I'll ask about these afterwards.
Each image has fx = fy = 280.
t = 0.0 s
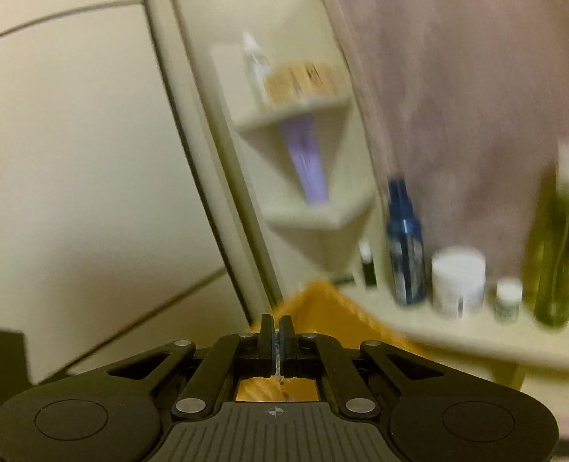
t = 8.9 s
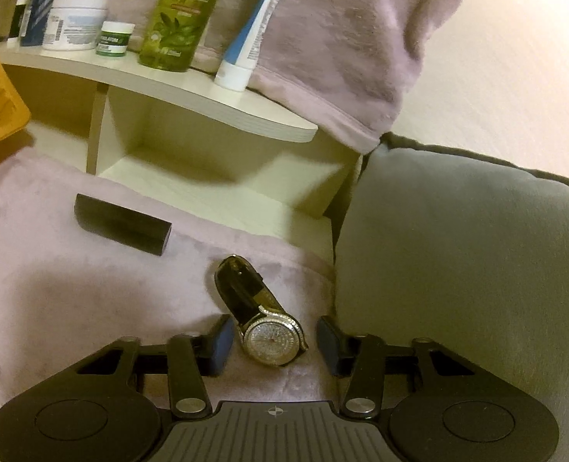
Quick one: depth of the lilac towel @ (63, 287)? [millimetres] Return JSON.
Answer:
{"estimate_mm": 127}
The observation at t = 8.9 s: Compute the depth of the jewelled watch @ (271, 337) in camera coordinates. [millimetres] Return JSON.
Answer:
{"estimate_mm": 147}
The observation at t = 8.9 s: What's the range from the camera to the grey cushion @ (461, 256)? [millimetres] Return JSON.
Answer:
{"estimate_mm": 124}
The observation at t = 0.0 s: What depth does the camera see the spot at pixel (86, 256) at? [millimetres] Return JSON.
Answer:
{"estimate_mm": 406}
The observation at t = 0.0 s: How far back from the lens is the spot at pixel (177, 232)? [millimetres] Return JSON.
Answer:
{"estimate_mm": 522}
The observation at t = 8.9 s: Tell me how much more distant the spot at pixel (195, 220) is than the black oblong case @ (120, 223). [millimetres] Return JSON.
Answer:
{"estimate_mm": 54}
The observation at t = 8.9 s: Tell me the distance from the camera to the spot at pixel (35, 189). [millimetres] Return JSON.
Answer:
{"estimate_mm": 163}
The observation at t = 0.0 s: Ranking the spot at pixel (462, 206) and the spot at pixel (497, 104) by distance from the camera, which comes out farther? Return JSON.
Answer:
{"estimate": "spot at pixel (462, 206)"}
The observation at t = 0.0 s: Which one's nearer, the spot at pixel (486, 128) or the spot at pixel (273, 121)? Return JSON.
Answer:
{"estimate": "spot at pixel (486, 128)"}
